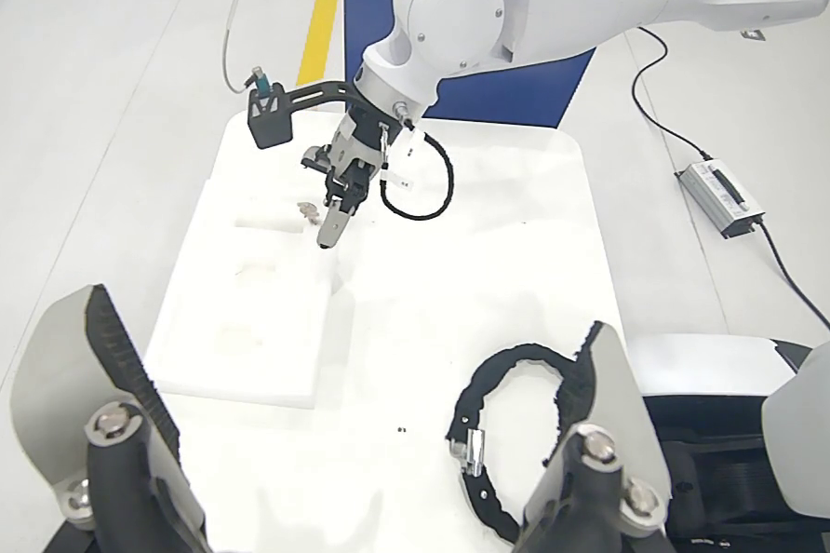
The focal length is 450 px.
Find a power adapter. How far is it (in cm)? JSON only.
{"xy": [709, 182], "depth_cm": 146.1}
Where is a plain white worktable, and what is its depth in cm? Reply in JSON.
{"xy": [345, 493], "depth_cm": 47.9}
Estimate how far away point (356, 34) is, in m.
0.728
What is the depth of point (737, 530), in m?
0.740
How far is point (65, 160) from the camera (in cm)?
150.4
